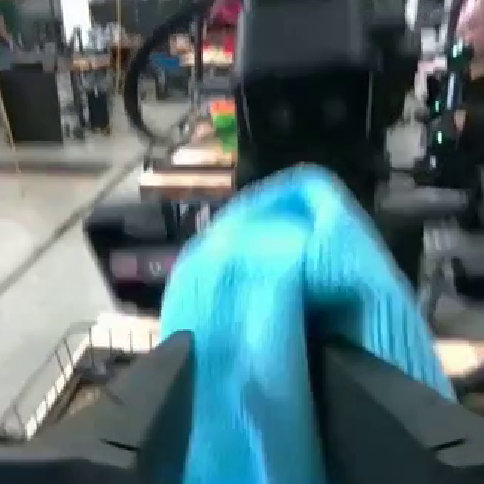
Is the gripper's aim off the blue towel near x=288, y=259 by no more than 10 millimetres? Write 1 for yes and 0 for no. 0
